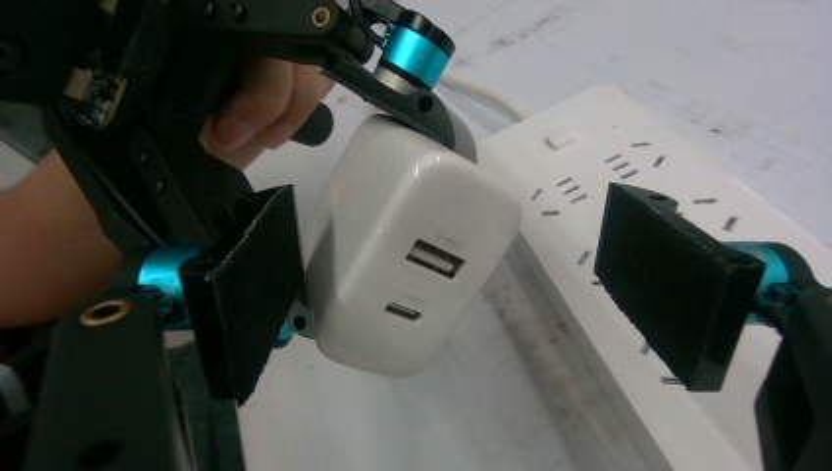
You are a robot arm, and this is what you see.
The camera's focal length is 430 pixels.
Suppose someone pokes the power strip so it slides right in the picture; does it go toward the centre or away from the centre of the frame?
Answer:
away from the centre
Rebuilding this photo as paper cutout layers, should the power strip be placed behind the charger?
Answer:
yes
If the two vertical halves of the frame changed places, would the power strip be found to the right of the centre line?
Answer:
no
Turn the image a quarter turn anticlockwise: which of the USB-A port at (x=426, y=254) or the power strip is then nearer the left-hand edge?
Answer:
the power strip
